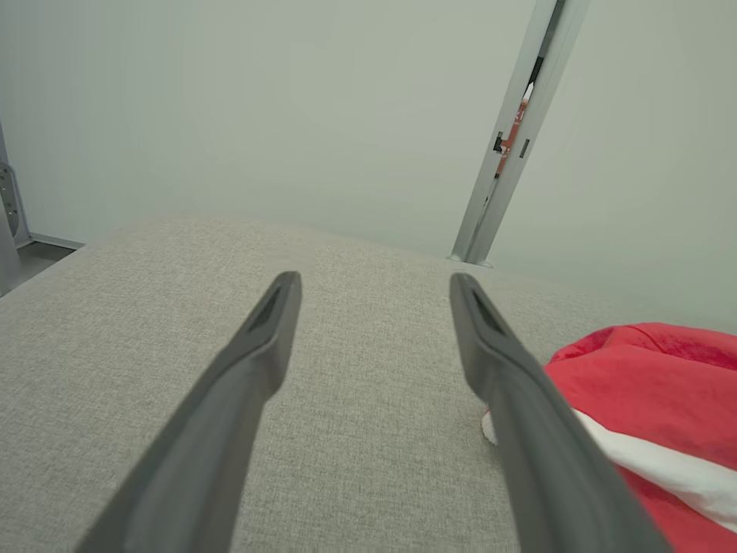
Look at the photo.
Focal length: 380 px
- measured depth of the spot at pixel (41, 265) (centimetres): 82
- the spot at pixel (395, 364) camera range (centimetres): 29
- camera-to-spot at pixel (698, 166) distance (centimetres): 68
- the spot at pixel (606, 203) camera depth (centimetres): 73
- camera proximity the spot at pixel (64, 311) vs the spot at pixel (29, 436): spot at pixel (29, 436)
